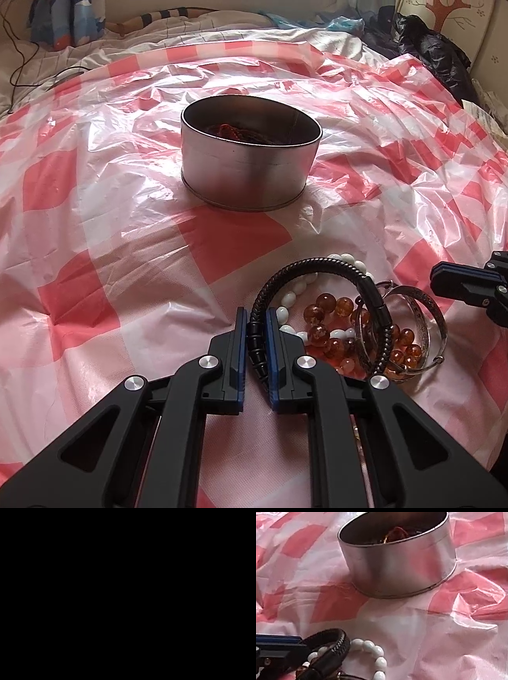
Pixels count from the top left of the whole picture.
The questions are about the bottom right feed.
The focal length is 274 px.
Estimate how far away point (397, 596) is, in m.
0.21
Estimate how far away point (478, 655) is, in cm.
15.4
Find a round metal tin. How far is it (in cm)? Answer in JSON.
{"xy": [399, 563], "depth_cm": 19.8}
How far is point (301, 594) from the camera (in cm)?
26.7
